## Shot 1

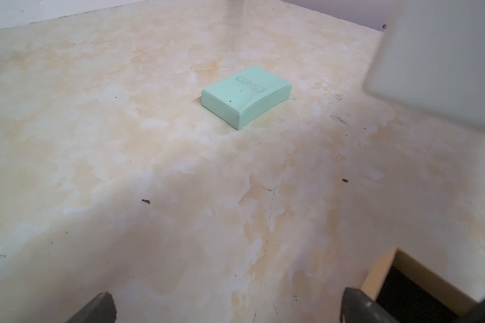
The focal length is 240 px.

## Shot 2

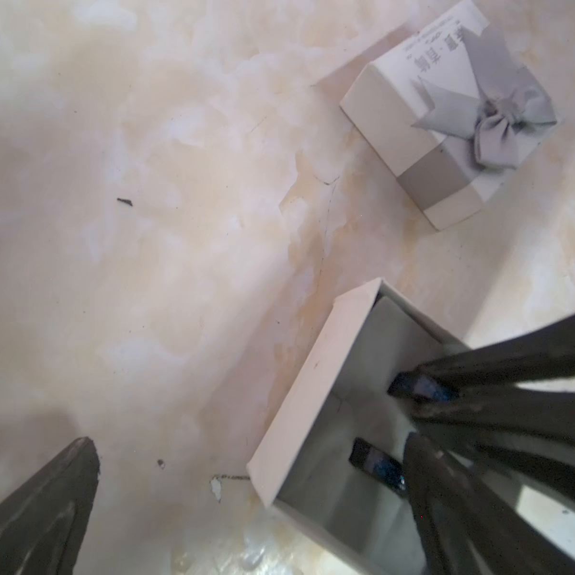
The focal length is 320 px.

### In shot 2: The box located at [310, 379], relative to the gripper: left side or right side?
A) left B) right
B) right

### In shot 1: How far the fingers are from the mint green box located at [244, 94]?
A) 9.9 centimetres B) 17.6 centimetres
B) 17.6 centimetres

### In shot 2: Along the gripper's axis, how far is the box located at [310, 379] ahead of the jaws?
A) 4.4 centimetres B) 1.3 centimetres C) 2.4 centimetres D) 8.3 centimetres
C) 2.4 centimetres

